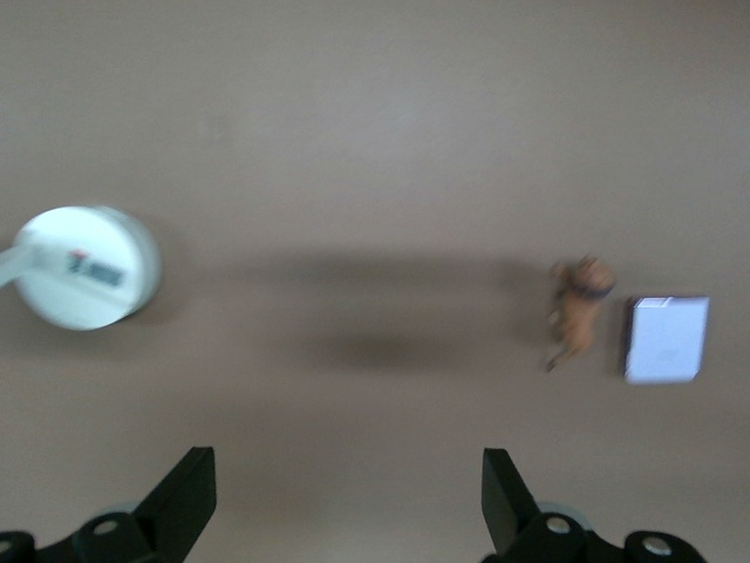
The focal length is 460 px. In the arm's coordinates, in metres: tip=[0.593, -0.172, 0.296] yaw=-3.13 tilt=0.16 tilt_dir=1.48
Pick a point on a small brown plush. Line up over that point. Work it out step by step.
Small brown plush: at (587, 282)
Going straight down, the gripper lands at: (372, 273)
Gap right in the picture ≈ 0.190 m
Gap up in the picture ≈ 0.003 m
Picture right, in the arm's axes = (cos(yaw), sin(yaw)) = (cos(-3.13), sin(-3.13)) = (-1.000, -0.012)
Picture up, in the arm's axes = (-sin(yaw), cos(yaw)) = (0.012, -1.000)
Move = gap right * picture right + gap up * picture up = 0.190 * (-1.000, -0.012) + 0.003 * (0.012, -1.000) = (-0.190, -0.005) m
Target = tip + move = (0.593, -0.172) + (-0.190, -0.005) = (0.403, -0.177) m
Length of the move = sqrt((-0.190)^2 + (-0.005)^2) = 0.190 m
Lined up to begin with (within 0.02 m)? 0.190 >= 0.02, so no
